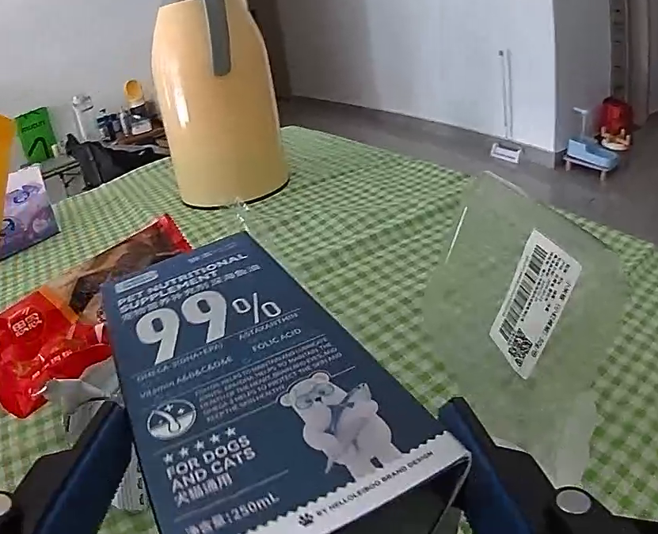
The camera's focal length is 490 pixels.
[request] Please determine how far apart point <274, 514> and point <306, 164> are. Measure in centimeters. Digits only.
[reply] 61.0
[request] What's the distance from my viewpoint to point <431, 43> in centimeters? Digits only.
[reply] 291.7
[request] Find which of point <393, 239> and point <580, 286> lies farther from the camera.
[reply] point <393, 239>
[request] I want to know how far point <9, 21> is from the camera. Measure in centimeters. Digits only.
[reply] 186.0
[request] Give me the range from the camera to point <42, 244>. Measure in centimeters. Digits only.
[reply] 54.4
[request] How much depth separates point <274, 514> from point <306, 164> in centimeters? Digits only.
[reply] 58.1
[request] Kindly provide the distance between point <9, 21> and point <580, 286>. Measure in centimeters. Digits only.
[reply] 270.5
